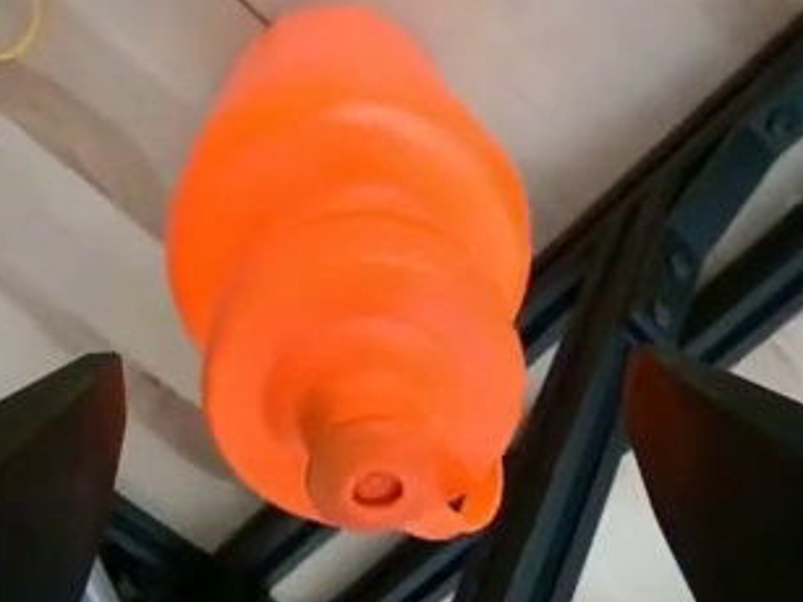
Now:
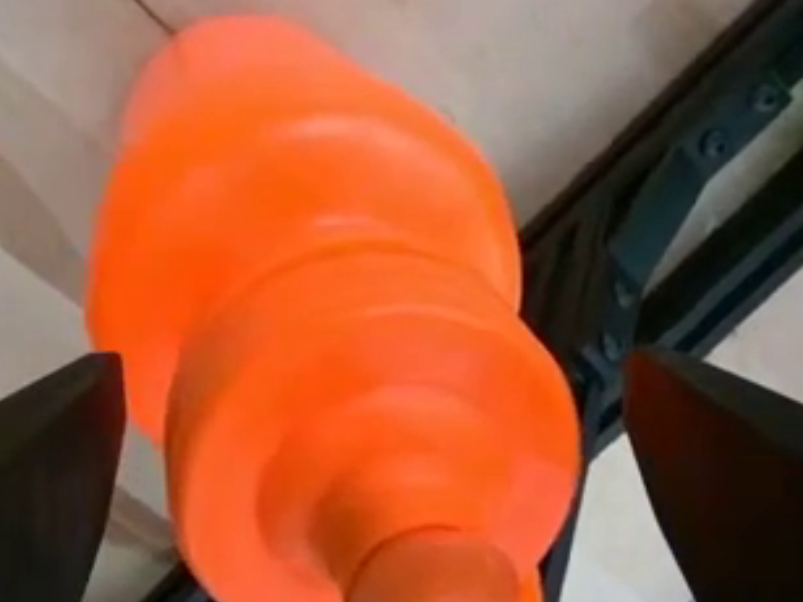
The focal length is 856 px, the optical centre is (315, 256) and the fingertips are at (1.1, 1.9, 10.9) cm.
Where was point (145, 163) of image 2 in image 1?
[214, 141]
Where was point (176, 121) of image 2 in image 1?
[241, 106]
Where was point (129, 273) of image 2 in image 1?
[196, 230]
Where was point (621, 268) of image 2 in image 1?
[680, 240]
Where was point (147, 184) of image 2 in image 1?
[214, 158]
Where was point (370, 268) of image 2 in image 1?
[360, 228]
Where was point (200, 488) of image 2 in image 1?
[221, 385]
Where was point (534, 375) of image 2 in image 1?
[482, 312]
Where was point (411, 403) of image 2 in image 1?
[376, 328]
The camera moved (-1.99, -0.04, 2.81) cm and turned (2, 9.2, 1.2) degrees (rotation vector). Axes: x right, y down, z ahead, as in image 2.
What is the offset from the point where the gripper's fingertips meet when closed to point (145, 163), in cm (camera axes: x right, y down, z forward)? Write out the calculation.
In image 1: (214, 141)
Lens distortion: small
Corrected for the turn = (214, 141) rotated by (-2, -9.2, -1.2) degrees = (69, 172)
Disparity in x = 69 − 145 = -76 px
Pixels from centre = 69 − 315 = -246 px
Depth = (focal length × move right − pixels from centre × move ahead) ÷ disparity = (856 × (-1.99) − (-246) × 2.81) ÷ (-76) = (-1703.44 − (-691.26)) ÷ (-76) = -1012.18 ÷ (-76) = 13.3 cm
Right of the camera = (x − centre x) × depth ÷ focal length = (145 − 315) × 13.3 ÷ 856 = -2.6 cm
Down from the camera = (y − centre y) × depth ÷ focal length = (163 − 256) × 13.3 ÷ 856 = -1.4 cm
Offset = (right, down, depth) − fingertips = (-2.6, -1.4, 13.3) − (1.1, 1.9, 10.9) = (-3.7, -3.3, 2.4) cm
Would closing now pinch that exact spot? no
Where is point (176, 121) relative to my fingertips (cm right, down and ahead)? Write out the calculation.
In image 1: (241, 106)
Lens distortion: small
Corrected for the turn = (241, 106) rotated by (-2, -9.2, -1.2) degrees = (97, 136)
Disparity in x = 97 − 176 = -79 px
Pixels from centre = 97 − 315 = -218 px
Depth = (focal length × move right − pixels from centre × move ahead) ÷ disparity = (856 × (-1.99) − (-218) × 2.81) ÷ (-79) = (-1703.44 − (-612.58)) ÷ (-79) = -1090.86 ÷ (-79) = 13.8 cm
Right of the camera = (x − centre x) × depth ÷ focal length = (176 − 315) × 13.8 ÷ 856 = -2.2 cm
Down from the camera = (y − centre y) × depth ÷ focal length = (121 − 256) × 13.8 ÷ 856 = -2.2 cm
Offset = (right, down, depth) − fingertips = (-2.2, -2.2, 13.8) − (1.1, 1.9, 10.9) = (-3.3, -4.1, 2.9) cm
Would closing now pinch that exact spot? no
